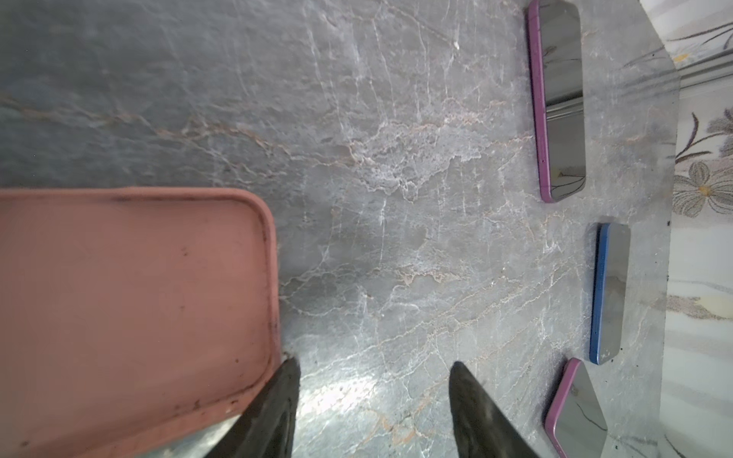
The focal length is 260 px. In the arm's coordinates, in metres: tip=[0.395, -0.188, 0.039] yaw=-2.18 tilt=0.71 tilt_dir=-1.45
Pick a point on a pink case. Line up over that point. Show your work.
Pink case: pixel (131, 302)
Where the gripper would land: (340, 344)
Error right in the picture ≈ -0.070 m
Error up in the picture ≈ 0.029 m
Picture right, in the arm's axes = (cos(yaw), sin(yaw)) = (cos(-2.18), sin(-2.18)) = (-0.572, -0.820)
Picture up, in the arm's axes = (-sin(yaw), cos(yaw)) = (0.820, -0.572)
Move = error right * picture right + error up * picture up = -0.070 * (-0.572, -0.820) + 0.029 * (0.820, -0.572) = (0.064, 0.041) m
New position = tip + move = (0.395, -0.188) + (0.064, 0.041) = (0.459, -0.147) m
Distance to move = sqrt(0.064^2 + 0.041^2) = 0.076 m
Already lined up (within 0.02 m)? 0.076 >= 0.02, so no
